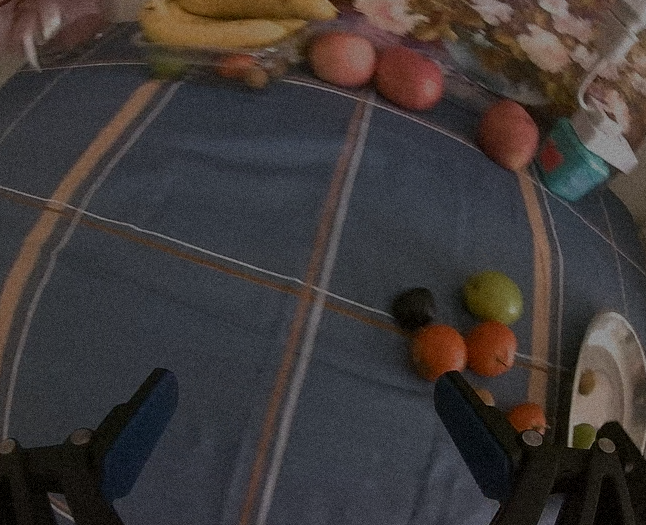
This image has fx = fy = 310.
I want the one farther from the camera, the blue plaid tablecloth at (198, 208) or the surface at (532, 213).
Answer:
The surface at (532, 213)
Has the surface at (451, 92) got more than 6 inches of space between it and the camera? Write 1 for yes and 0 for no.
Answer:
1
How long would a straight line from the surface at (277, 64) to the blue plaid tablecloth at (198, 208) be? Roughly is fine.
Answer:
7 inches
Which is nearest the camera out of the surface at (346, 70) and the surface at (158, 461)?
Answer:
The surface at (158, 461)
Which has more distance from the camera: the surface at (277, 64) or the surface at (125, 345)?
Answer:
The surface at (277, 64)
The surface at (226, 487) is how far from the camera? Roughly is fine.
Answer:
5 inches
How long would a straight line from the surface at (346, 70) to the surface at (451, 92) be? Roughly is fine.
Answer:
6 inches
